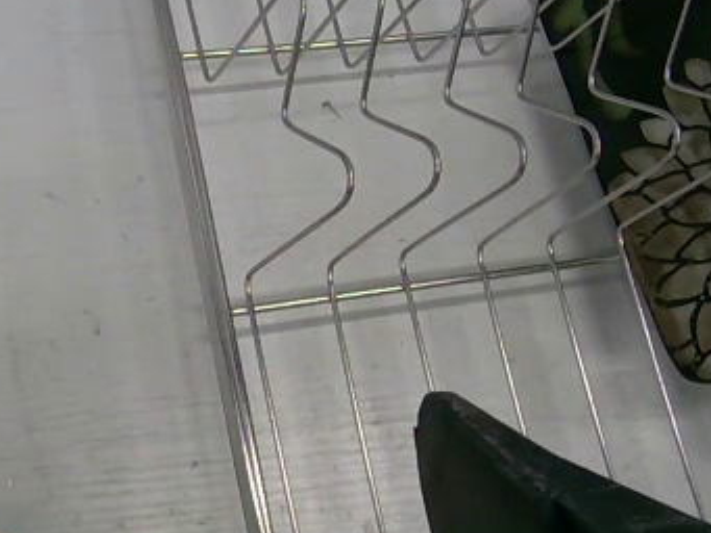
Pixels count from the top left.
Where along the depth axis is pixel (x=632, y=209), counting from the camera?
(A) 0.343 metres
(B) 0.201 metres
(A) 0.343 metres
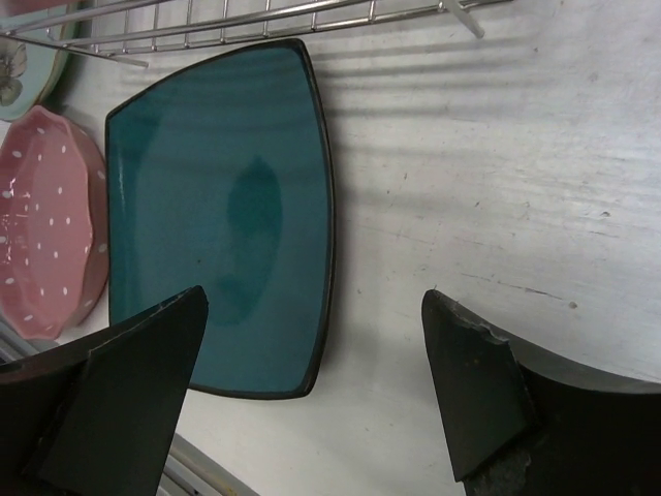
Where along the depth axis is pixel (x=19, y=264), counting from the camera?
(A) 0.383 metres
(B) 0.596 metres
(A) 0.383 metres
